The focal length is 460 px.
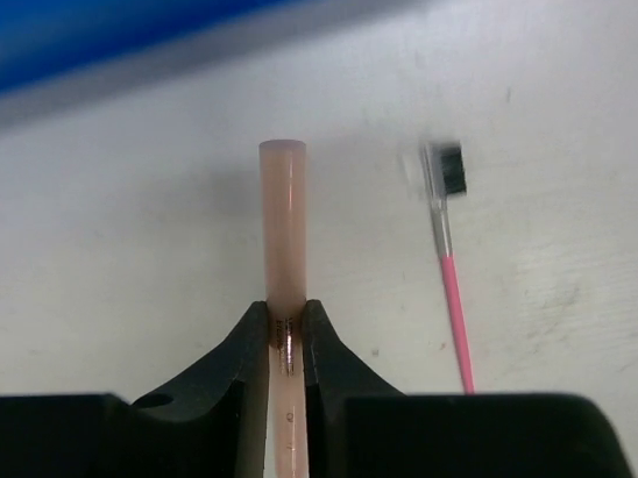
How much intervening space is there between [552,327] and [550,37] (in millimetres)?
126

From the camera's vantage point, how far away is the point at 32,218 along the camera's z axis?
8.56 inches

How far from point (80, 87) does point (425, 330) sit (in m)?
0.192

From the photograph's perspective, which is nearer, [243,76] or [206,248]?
[243,76]

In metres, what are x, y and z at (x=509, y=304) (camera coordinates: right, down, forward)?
(0.088, 0.030, 0.214)

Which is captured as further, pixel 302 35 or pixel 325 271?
pixel 325 271

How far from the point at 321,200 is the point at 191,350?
4.05 inches

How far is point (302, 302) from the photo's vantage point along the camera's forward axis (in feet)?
0.461

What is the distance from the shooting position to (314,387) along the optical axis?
0.078 metres

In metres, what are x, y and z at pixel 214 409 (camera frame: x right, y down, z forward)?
(-0.015, 0.024, 0.064)

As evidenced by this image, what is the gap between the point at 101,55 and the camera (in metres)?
0.187

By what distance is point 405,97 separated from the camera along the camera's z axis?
0.192 meters

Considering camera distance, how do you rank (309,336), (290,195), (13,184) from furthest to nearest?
(13,184), (290,195), (309,336)

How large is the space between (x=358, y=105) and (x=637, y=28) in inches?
4.31

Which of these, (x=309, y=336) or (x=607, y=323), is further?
(x=607, y=323)

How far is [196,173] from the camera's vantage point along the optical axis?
206 mm

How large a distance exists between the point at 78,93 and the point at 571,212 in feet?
0.725

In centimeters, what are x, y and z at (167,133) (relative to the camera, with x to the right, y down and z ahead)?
(-6.7, -4.7, 20.2)

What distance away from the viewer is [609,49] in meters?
0.183

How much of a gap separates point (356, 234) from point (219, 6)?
0.351ft

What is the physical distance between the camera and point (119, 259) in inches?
8.68

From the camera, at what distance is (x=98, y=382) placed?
24.1 centimetres

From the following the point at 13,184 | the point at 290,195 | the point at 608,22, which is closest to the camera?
the point at 290,195
